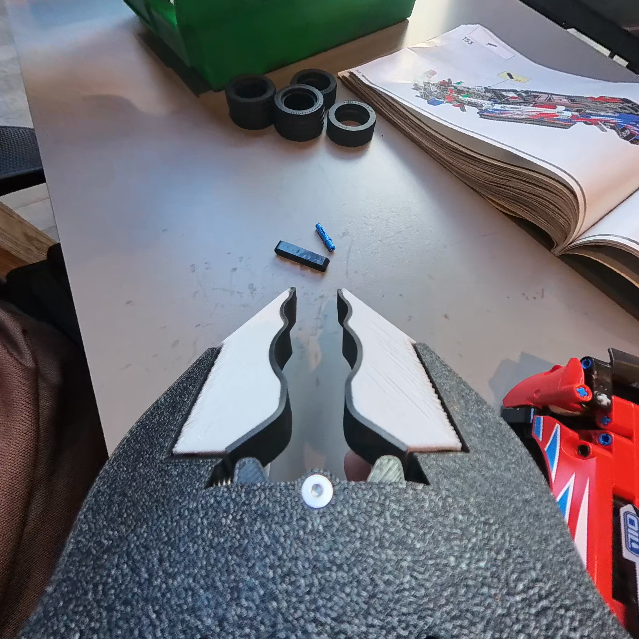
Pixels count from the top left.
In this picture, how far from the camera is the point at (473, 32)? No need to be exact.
0.30 m

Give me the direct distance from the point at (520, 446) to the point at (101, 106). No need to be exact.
0.39 m

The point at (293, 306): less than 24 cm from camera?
yes

